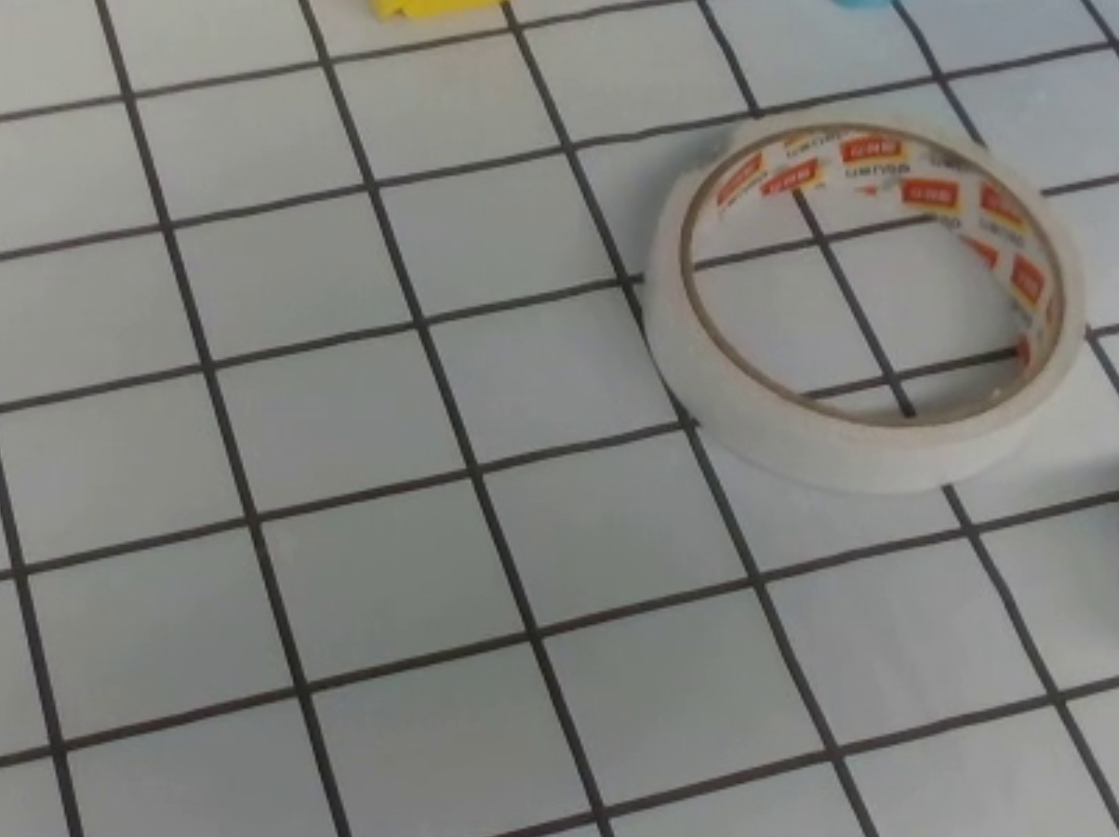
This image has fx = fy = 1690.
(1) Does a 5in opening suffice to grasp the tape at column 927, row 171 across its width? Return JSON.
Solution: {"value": true}
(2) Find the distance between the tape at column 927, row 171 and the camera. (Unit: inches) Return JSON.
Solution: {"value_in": 16.2}
